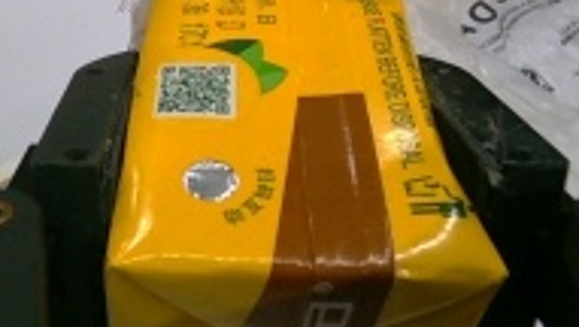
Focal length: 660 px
> Which of the two, point 444,325 or point 550,137, is further from the camera?
a. point 444,325 b. point 550,137
b.
> Give me the range from the camera to the carton at 271,174.
a. 1.5 inches b. 2.9 inches
b.
> Tell me the distance from the viewpoint to point 186,325.
a. 1.3 inches b. 0.6 inches c. 2.8 inches d. 6.1 inches
c.
> How far away from the viewer does point 398,298 sit?
a. 4.3 inches b. 2.8 inches
b.
> How far away does point 535,280 sit from the point where this was shot?
a. 3.2 inches b. 1.5 inches c. 0.7 inches
a.
> depth of point 74,122
a. 1.7 inches b. 3.1 inches c. 0.9 inches d. 5.8 inches
b.
